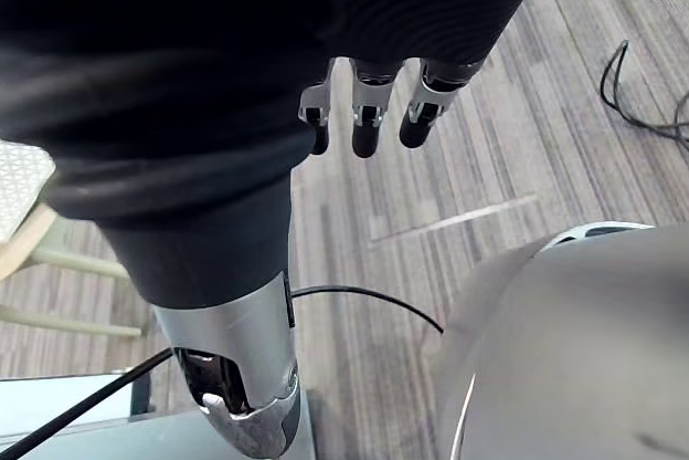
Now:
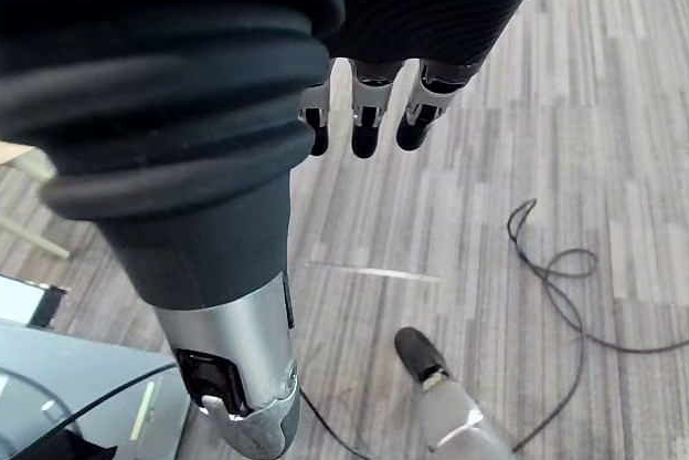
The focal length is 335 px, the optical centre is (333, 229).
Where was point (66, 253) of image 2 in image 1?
[138, 331]
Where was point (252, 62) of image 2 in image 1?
on the gripper
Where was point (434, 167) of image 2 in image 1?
hidden
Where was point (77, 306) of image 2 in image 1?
[168, 377]
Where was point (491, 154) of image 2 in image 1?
[533, 25]
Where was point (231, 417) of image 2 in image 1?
on the gripper
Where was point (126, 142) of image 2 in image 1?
on the gripper
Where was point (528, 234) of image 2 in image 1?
[628, 94]
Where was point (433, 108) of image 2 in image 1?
on the gripper
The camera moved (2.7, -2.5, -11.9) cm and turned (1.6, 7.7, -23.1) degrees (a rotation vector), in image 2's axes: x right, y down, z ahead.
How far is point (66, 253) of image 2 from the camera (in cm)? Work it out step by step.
Match in image 1: (138, 331)
Lens distortion: small
Corrected for the turn = (138, 331) rotated by (-1.6, -7.7, 23.1) degrees = (41, 248)
Disparity in x = 41 - 66 = -25 px
Pixels from centre = 41 - 333 = -292 px
Depth = (focal length × move right - pixels from centre × move ahead) / disparity = (335 × 2.7 - (-292) × (-11.9)) / (-25) = (904.5 - 3474.8) / (-25) = -2570.3 / (-25) = 102.8 cm
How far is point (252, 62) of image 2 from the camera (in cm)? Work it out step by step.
Match in image 1: it moves with the camera, so can't triangulate
Estimated depth ≈ 5.3 cm
